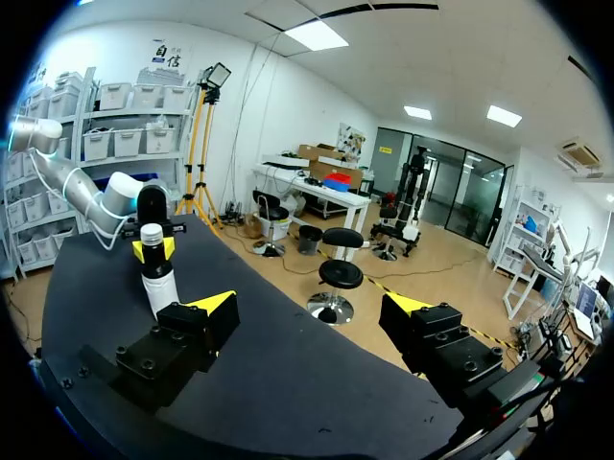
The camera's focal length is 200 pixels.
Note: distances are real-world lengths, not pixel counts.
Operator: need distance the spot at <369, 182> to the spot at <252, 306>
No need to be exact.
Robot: The estimated distance from the spot at <252, 306> to the spot at <369, 182> is 4.03 m.
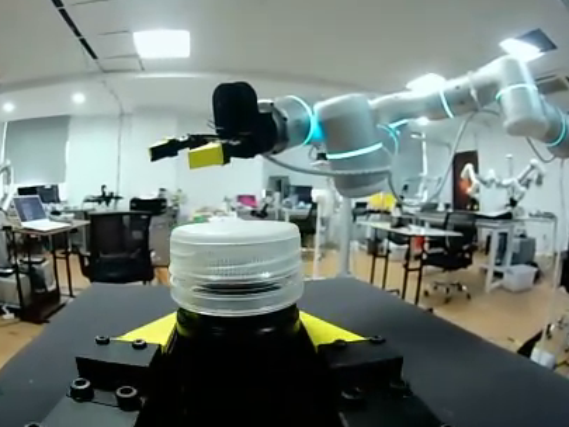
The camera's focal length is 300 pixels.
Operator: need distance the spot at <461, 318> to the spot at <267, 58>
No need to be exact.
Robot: The estimated distance from the spot at <267, 58> to the spot at <461, 318> is 3.22 m.
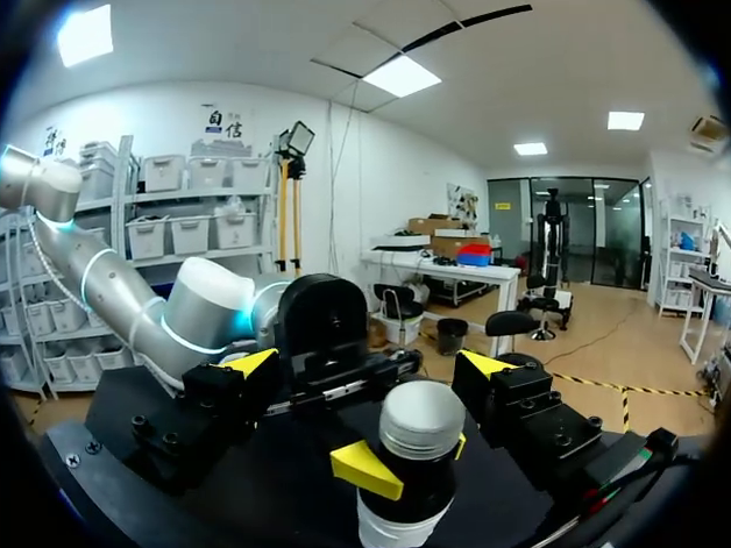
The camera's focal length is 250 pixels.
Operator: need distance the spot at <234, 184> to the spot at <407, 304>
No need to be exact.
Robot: The estimated distance from the spot at <407, 304> to the spot at <234, 184> is 1.53 m.
